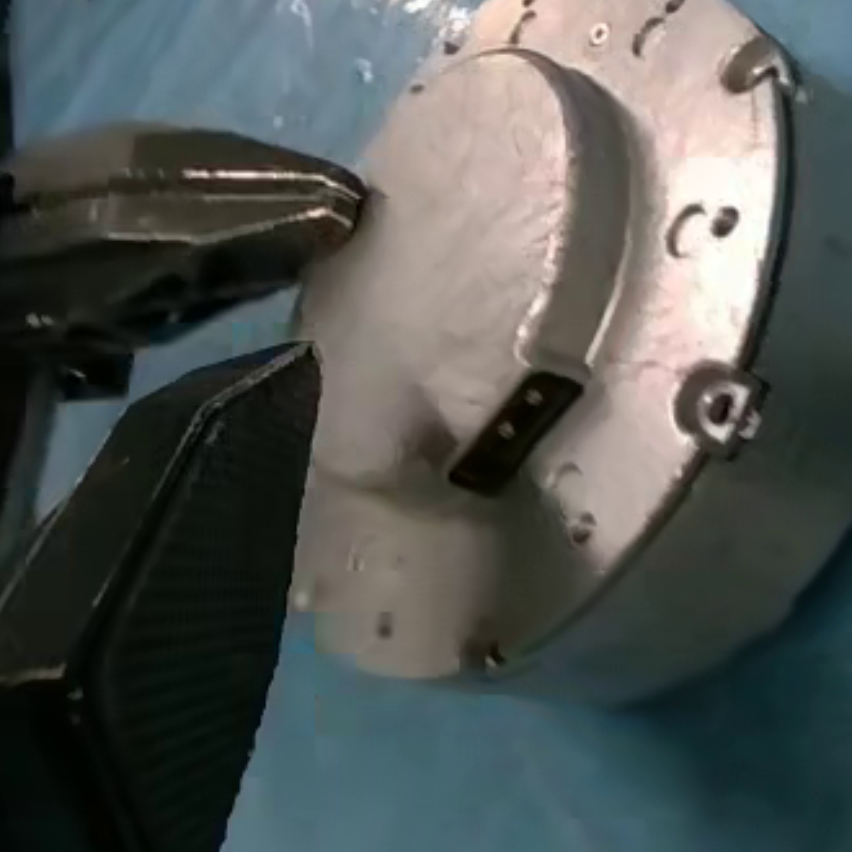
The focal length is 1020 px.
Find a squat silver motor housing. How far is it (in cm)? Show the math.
Position in the image: (618, 321)
Endpoints: (447, 679), (758, 30)
Size in pixels = sqrt((758 - 447)^2 + (679 - 30)^2) = 720 px
Physical size ≈ 7.7 cm
Depth = focal length * physical size / size in pixels = 1020 * 7.7 / 720 = 10.9 cm
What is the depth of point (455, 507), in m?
0.117
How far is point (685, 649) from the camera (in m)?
0.111
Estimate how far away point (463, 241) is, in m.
0.120
